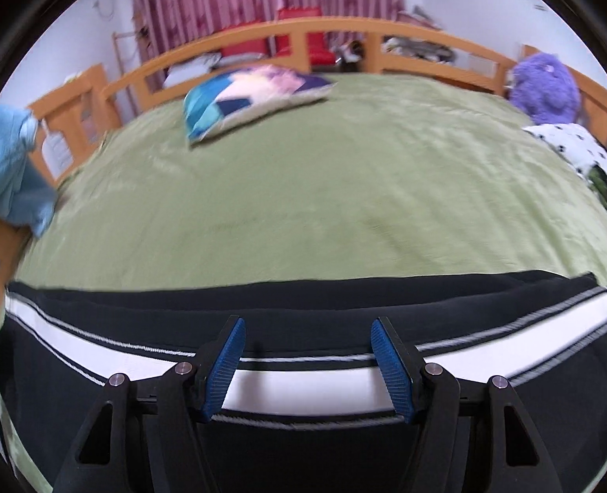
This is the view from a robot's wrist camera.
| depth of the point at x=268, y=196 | 11.0 inches |
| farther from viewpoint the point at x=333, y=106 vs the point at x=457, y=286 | the point at x=333, y=106 |
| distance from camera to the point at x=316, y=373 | 5.1 inches |
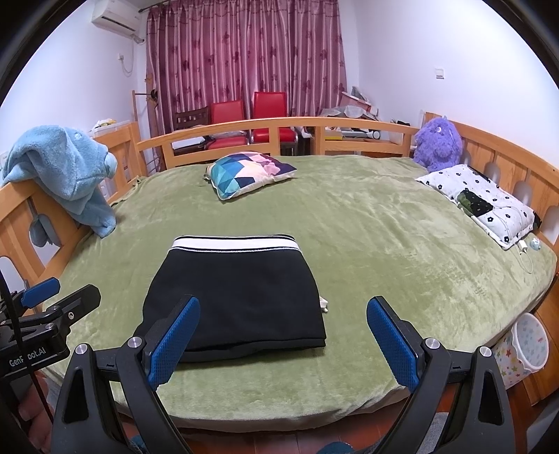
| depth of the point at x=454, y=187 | 31.9 inches |
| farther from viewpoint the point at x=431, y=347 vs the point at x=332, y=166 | the point at x=332, y=166 |
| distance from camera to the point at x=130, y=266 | 19.7 inches |
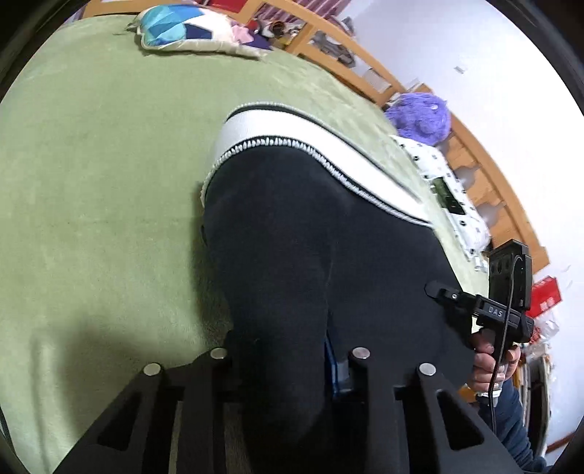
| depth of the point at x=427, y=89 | 36.9 inches |
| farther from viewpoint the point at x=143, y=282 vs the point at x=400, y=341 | the point at x=400, y=341 |
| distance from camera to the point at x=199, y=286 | 5.2 inches |
